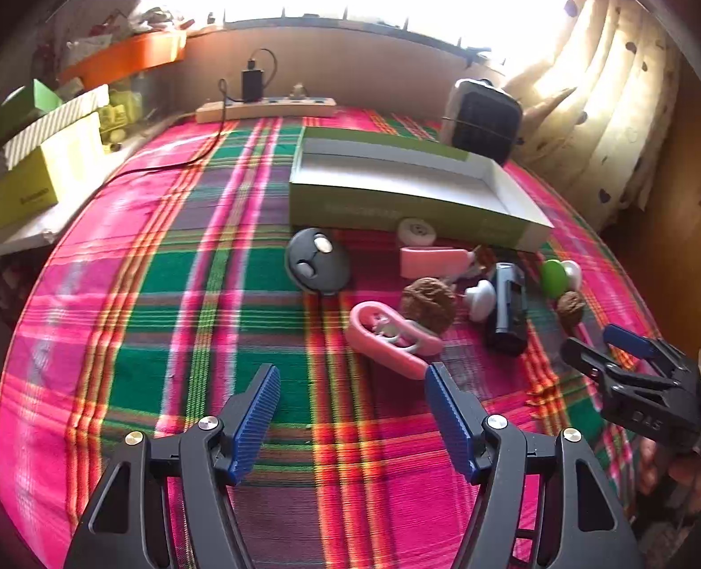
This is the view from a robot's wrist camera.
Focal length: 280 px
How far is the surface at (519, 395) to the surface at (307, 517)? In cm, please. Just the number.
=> 13.1
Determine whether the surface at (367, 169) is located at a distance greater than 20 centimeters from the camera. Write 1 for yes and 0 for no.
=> 1
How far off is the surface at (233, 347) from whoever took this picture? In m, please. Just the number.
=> 0.130
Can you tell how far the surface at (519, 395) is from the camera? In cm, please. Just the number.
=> 13.1
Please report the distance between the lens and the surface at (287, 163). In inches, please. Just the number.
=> 10.6
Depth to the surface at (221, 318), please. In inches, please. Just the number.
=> 5.5
